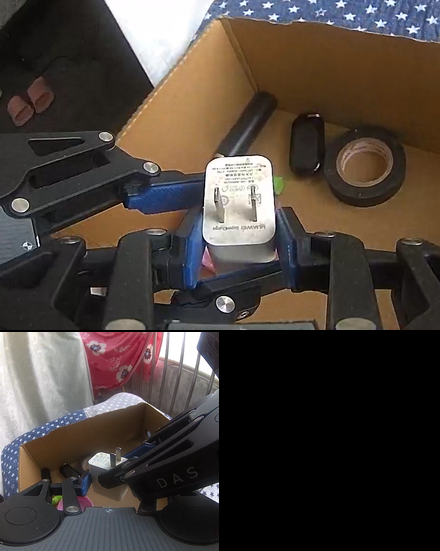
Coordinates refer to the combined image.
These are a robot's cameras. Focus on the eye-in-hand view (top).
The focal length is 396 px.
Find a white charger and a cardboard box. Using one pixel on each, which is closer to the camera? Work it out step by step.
White charger: pixel (239, 215), depth ≈ 13.0 cm
Cardboard box: pixel (430, 99), depth ≈ 25.4 cm
Compare the depths: 13.0 < 25.4
Answer: white charger
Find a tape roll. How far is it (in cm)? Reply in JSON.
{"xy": [365, 171], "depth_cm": 30.8}
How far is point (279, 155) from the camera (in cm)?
34.8
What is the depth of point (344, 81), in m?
0.30
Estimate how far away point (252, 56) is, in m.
0.34
